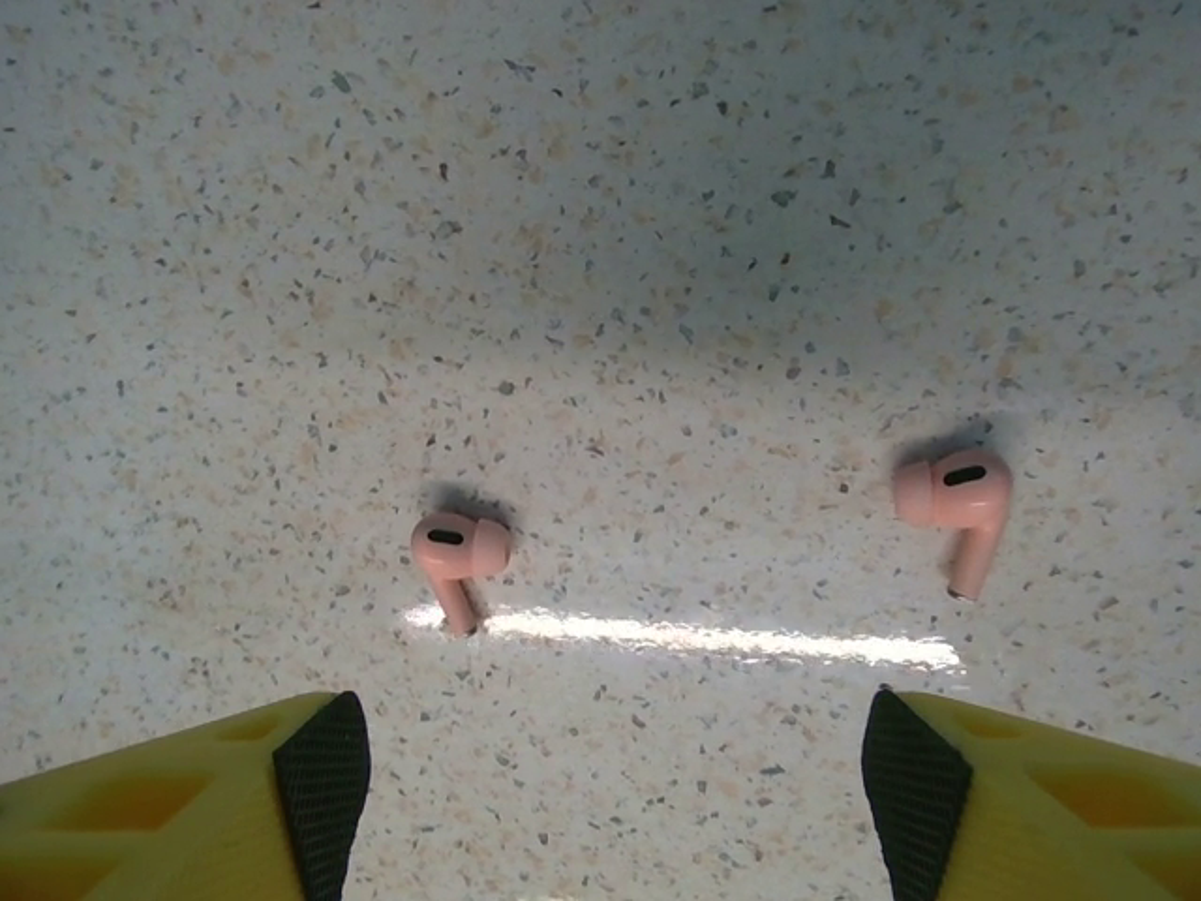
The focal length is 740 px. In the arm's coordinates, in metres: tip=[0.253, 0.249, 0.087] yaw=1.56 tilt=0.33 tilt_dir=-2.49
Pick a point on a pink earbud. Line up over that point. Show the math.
Pink earbud: at (961, 492)
Where the gripper would land: (680, 544)
Error right in the image ≈ 0.054 m
Error up in the image ≈ 0.019 m
Image right, in the arm's axes = (cos(yaw), sin(yaw)) = (cos(1.56), sin(1.56)) = (0.011, 1.000)
Image up, in the arm's axes = (-sin(yaw), cos(yaw)) = (-1.000, 0.011)
Move = error right * image right + error up * image up = 0.054 * (0.011, 1.000) + 0.019 * (-1.000, 0.011) = (-0.018, 0.054) m
Goal = tip + move = (0.253, 0.249) + (-0.018, 0.054) = (0.235, 0.303) m
Distance to move = sqrt((-0.018)^2 + 0.054^2) = 0.057 m
Lined up before moving (within 0.02 m)? 0.057 >= 0.02, so no
